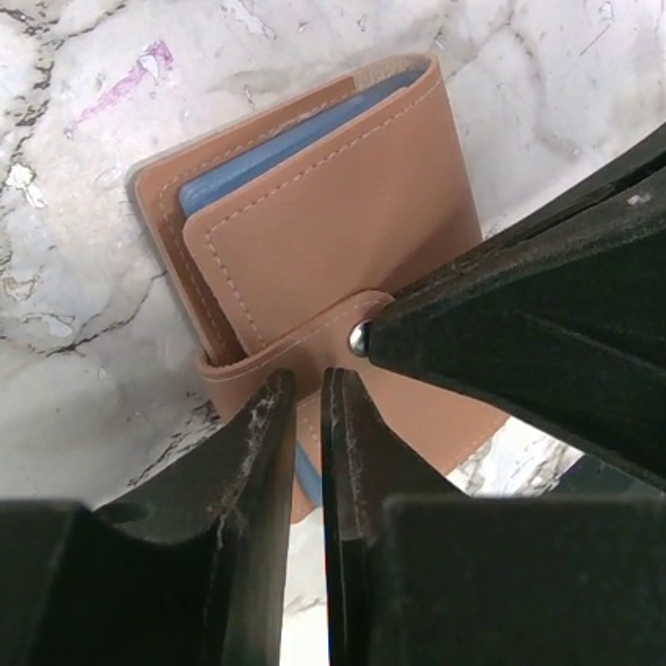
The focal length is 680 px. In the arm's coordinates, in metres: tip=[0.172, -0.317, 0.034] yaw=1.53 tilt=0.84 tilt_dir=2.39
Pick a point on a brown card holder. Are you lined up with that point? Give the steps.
Brown card holder: pixel (292, 258)
Spot straight below the gripper: (261, 353)
Offset right in the image: about -0.003 m
Offset up in the image: about 0.028 m
Image right, in the arm's axes = (cos(yaw), sin(yaw)) = (cos(1.53), sin(1.53)) = (0.041, 0.999)
Image up, in the arm's axes = (-sin(yaw), cos(yaw)) = (-0.999, 0.041)
Move = offset right * image right + offset up * image up = -0.003 * (0.041, 0.999) + 0.028 * (-0.999, 0.041) = (-0.028, -0.002) m
Target = tip + move = (0.172, -0.317) + (-0.028, -0.002) = (0.144, -0.319) m
Distance to move = sqrt((-0.028)^2 + (-0.002)^2) = 0.028 m
Lined up (within 0.02 m)? 0.028 >= 0.02, so no
